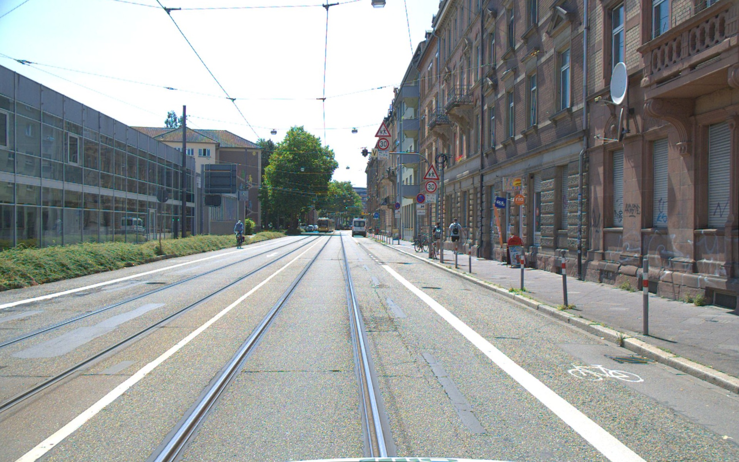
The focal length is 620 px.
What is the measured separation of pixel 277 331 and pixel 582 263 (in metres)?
11.4

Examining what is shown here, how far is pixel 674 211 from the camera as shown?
1312cm

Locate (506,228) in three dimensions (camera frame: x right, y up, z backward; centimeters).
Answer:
(566, -3, -2688)

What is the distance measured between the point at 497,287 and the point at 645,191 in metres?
4.14

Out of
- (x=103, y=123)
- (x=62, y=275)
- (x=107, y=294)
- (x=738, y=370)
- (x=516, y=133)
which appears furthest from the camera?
(x=103, y=123)

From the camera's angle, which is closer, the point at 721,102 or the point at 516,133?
the point at 721,102

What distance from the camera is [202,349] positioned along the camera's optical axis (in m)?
7.47

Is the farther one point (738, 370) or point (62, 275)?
point (62, 275)

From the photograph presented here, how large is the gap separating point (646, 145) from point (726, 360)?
328 inches

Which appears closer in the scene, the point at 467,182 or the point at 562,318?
the point at 562,318

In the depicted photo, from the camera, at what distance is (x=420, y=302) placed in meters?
12.6

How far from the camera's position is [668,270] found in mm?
13210

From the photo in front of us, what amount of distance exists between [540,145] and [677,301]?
389 inches

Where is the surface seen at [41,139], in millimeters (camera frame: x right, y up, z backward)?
(-14363, 3578, -26724)

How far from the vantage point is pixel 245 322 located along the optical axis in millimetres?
9639

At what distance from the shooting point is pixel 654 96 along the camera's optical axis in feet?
40.6

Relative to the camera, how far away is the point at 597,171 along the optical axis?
1709 cm

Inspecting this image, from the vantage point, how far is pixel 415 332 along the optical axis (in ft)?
28.9

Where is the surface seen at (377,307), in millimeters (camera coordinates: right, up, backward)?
(40, -1434, -11728)

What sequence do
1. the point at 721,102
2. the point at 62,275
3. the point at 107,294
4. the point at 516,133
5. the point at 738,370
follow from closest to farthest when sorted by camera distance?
the point at 738,370 → the point at 721,102 → the point at 107,294 → the point at 62,275 → the point at 516,133

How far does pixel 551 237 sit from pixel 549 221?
1.84 ft

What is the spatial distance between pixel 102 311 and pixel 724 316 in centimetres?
1041

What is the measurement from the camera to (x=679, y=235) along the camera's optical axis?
12.9m
